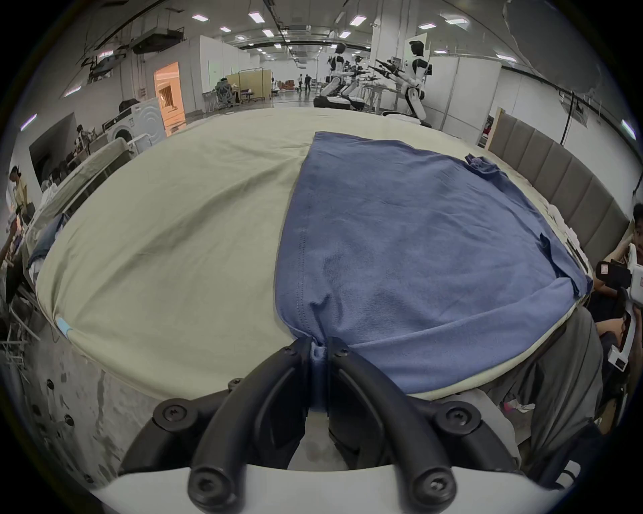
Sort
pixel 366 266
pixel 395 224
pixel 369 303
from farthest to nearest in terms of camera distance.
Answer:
pixel 395 224 > pixel 366 266 > pixel 369 303

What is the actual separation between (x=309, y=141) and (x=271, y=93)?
7.907 m

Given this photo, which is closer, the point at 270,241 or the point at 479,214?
the point at 270,241

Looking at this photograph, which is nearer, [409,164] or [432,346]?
[432,346]

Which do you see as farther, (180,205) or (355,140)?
(355,140)

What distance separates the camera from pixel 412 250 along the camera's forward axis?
0.574 feet

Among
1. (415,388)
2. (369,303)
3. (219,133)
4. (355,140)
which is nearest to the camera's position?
(415,388)

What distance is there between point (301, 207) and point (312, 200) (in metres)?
0.017

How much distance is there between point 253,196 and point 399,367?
0.223m

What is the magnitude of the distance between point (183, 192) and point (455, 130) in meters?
3.739

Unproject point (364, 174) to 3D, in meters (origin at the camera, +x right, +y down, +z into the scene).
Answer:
(0.062, -0.123, 0.256)

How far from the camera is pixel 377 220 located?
19.6cm

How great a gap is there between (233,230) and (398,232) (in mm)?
169

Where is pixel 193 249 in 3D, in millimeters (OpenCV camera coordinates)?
(-128, -9, 161)

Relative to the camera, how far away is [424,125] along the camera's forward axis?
193.5 cm

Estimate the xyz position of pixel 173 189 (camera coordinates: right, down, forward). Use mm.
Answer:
(-233, -107, 227)

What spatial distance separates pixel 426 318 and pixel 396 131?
2.169ft

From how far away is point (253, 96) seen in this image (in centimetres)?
504.3

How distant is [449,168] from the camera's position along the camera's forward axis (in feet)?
1.065

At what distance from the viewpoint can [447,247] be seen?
0.183m

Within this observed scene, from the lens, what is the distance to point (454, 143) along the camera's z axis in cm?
64.6

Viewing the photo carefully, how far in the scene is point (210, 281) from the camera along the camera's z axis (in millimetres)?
141

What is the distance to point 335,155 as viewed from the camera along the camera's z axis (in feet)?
0.933
